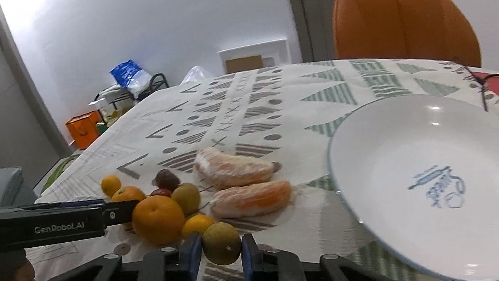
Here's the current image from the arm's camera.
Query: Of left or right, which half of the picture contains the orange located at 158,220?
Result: left
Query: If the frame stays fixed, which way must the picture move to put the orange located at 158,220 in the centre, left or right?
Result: right
